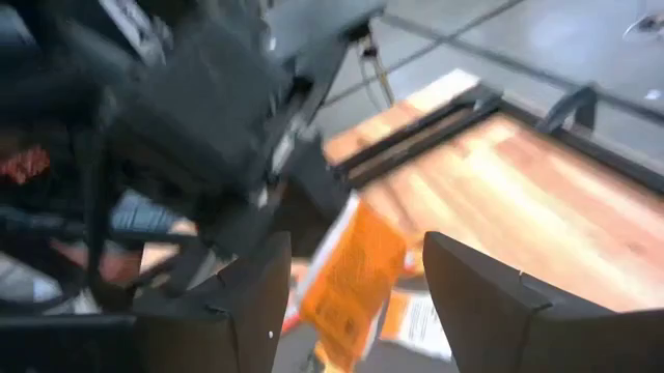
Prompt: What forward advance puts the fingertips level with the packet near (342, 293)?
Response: 1.5 centimeters

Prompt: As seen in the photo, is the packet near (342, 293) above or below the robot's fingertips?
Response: below

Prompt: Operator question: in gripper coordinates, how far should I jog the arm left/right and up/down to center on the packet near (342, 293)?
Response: 0.5 centimeters left and 3.1 centimeters down

